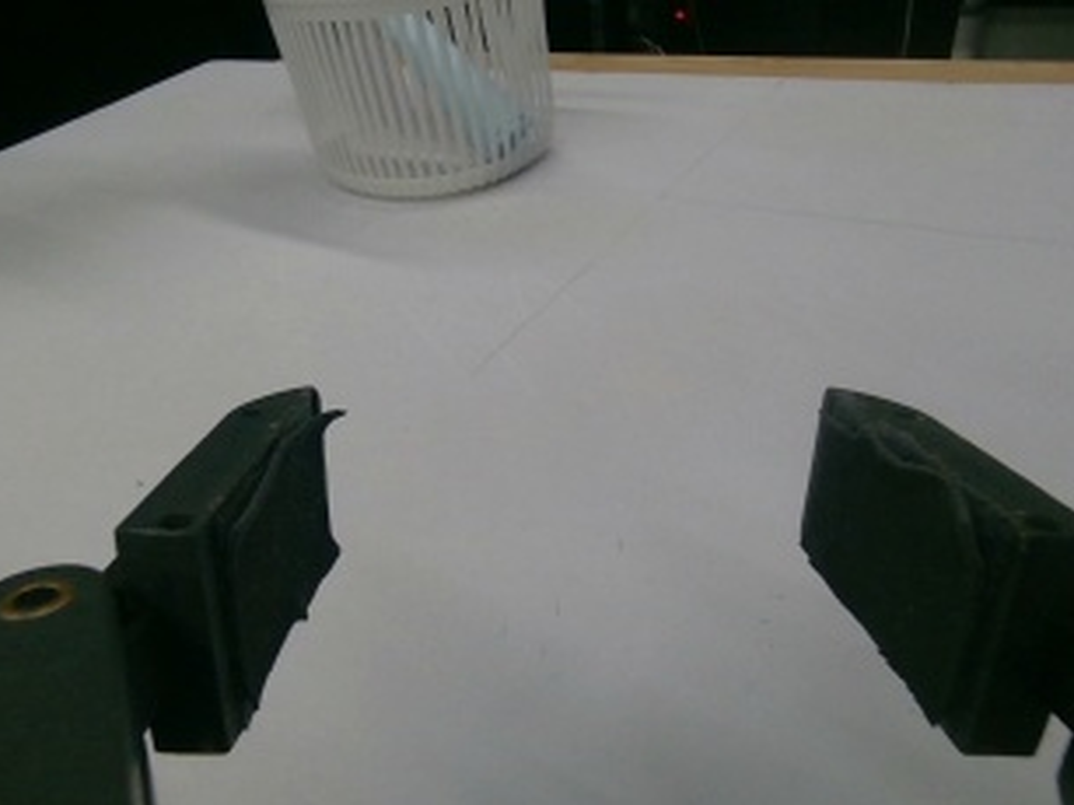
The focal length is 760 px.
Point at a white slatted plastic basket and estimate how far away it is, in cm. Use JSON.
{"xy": [418, 71], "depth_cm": 31.2}
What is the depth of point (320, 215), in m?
0.363
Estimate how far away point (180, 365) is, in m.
0.279
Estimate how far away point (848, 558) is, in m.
0.094
